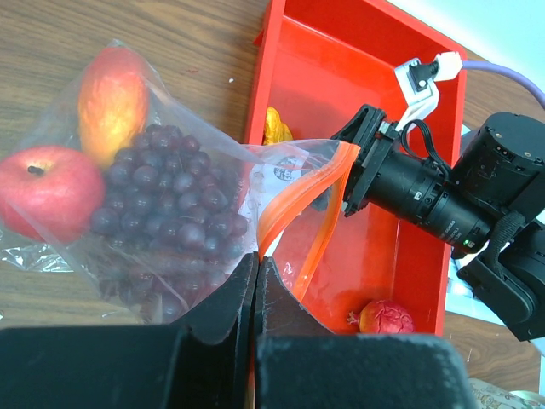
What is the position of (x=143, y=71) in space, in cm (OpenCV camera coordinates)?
(-13.1, -13.2, 32.1)

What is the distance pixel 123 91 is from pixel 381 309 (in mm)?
371

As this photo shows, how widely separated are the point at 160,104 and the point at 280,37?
0.183 metres

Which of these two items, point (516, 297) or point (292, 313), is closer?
point (292, 313)

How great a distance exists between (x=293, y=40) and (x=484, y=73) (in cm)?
40.2

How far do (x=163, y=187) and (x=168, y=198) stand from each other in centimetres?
1.0

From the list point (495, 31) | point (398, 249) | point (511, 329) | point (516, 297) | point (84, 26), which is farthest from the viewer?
point (495, 31)

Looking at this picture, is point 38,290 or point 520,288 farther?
point 38,290

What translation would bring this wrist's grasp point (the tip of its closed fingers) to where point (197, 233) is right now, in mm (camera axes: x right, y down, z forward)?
(-60, -2, 131)

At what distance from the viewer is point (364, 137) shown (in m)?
0.281

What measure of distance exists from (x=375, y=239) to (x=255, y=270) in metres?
0.376

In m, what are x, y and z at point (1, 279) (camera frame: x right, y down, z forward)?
(-0.237, 0.062, 0.281)

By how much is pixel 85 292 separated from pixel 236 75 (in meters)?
0.279

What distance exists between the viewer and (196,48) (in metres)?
0.366

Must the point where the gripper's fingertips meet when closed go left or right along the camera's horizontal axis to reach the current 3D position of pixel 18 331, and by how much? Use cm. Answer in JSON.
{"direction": "left", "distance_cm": 1.8}

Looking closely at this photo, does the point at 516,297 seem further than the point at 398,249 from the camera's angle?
No

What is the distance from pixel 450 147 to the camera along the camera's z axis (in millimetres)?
442

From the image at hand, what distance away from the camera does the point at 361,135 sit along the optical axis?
10.97 inches

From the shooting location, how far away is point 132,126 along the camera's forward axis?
0.293 metres

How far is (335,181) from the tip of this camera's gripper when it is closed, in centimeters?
5.9

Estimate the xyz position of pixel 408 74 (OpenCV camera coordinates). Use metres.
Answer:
(0.117, -0.119, 0.295)

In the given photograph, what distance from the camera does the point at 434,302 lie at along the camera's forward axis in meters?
0.422

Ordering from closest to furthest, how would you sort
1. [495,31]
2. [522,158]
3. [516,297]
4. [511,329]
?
[522,158] < [516,297] < [511,329] < [495,31]

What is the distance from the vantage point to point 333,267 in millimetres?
434

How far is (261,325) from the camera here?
75 mm

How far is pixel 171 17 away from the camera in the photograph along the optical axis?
35.5cm

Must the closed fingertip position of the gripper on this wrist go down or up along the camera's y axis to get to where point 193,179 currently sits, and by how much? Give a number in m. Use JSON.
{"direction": "up", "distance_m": 0.049}
